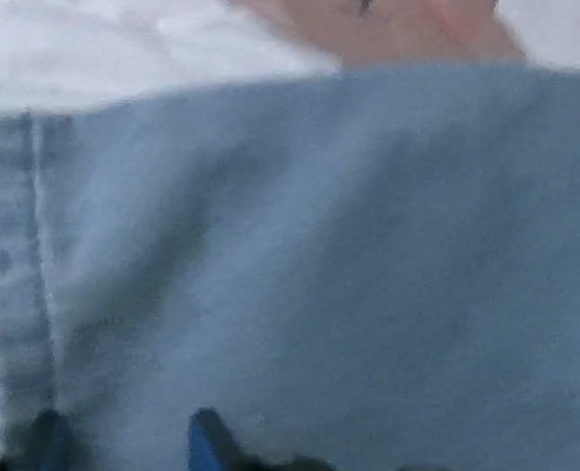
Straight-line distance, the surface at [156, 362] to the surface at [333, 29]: 8in.
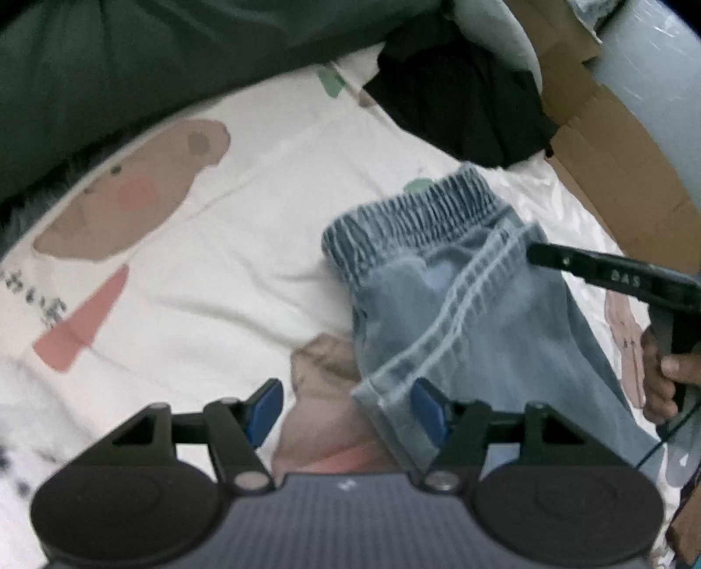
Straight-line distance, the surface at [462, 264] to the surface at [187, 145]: 10in.
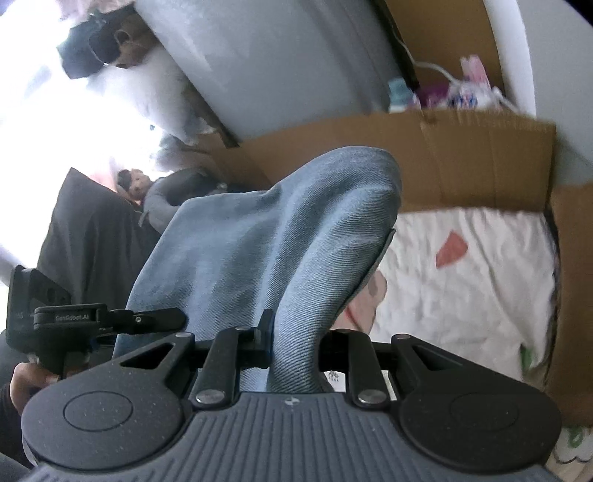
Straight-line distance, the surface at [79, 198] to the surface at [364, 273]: 35in.
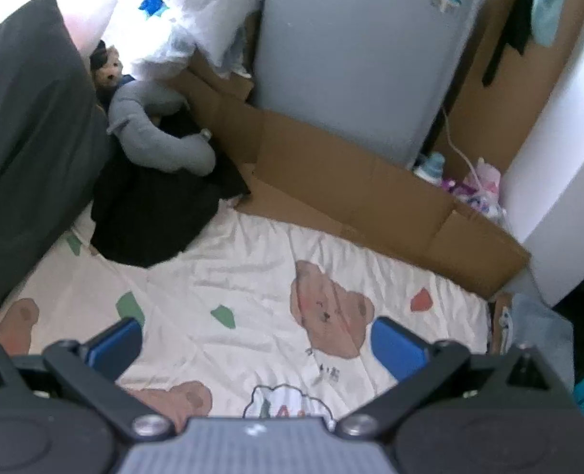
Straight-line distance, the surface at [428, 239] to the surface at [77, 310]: 31in.
